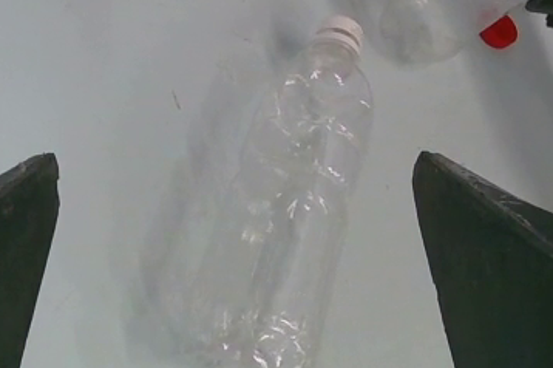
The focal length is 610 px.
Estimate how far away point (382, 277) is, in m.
0.351
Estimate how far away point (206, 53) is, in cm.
36.6
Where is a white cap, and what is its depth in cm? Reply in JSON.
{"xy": [342, 30], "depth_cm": 36.0}
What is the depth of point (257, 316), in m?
0.295
